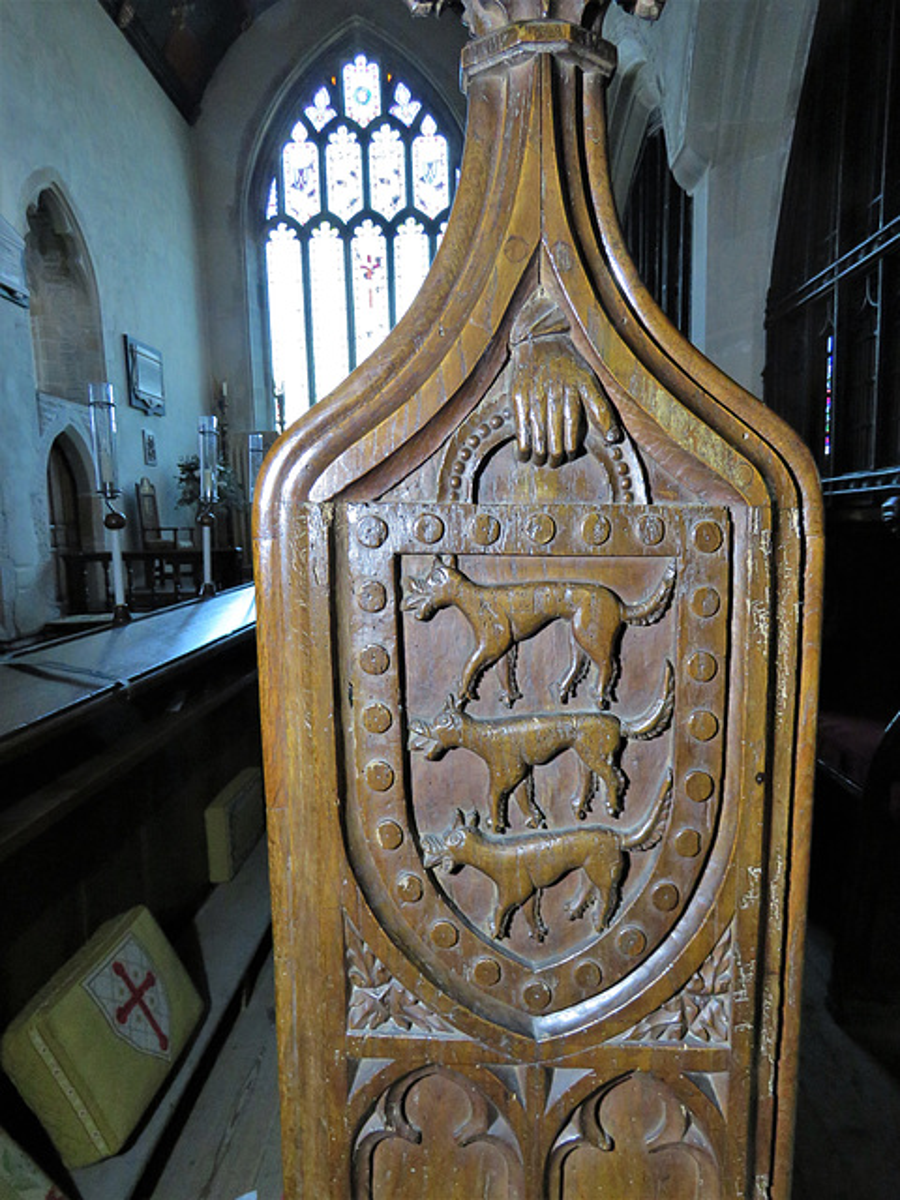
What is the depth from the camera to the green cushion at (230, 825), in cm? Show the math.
Edge pixels: (257, 767), (212, 884)
Physical size parallel to the image plane ≈ 33.5 cm
Size in pixels = √((257 − 212)² + (884 − 767)²) = 125 px
Focal length ≈ 720 px
Distance from the camera = focal length × physical size ÷ size in pixels = 720 × 33.5 ÷ 125 = 193.0 cm
